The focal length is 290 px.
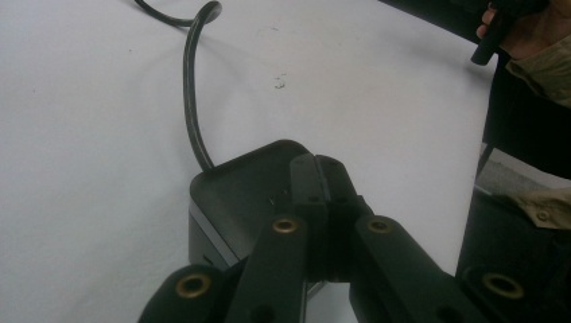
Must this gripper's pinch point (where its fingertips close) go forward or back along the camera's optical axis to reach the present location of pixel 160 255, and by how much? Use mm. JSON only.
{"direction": "forward", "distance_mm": 37}

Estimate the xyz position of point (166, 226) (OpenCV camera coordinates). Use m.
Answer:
(-0.066, 0.036, 0.161)

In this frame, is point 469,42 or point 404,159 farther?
point 469,42

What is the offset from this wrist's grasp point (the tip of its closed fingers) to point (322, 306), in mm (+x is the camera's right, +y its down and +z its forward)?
(10, 69, 41)

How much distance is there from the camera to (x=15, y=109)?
18.7 cm

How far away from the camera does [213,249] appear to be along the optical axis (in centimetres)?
11.4

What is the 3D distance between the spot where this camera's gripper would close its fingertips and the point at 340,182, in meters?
0.022

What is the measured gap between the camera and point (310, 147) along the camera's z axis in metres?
0.235

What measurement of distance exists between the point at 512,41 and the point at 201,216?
47.2 centimetres

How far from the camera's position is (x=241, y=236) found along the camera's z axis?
0.343ft

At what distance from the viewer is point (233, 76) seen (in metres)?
0.275

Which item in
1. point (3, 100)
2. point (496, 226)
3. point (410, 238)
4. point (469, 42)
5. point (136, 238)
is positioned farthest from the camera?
point (469, 42)

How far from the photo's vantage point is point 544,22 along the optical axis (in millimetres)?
357

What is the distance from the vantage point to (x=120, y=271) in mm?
140

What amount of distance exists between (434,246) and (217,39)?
0.284 m

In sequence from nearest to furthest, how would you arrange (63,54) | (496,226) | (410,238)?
(410,238), (63,54), (496,226)

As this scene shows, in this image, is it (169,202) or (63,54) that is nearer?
(169,202)

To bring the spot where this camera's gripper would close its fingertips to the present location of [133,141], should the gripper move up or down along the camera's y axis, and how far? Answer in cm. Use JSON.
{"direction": "up", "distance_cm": 2.1}

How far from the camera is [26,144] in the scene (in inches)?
6.77

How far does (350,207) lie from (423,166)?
0.203 meters

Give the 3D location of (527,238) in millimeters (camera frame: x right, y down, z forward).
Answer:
(275, 88, 330)

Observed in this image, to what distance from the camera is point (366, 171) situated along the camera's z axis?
0.234 m

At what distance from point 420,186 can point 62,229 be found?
24.2 centimetres

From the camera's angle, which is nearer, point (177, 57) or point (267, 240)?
point (267, 240)

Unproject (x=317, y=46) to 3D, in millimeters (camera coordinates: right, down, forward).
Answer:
(39, -145, 366)

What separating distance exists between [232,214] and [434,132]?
26.2 cm

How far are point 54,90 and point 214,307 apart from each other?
0.230 meters
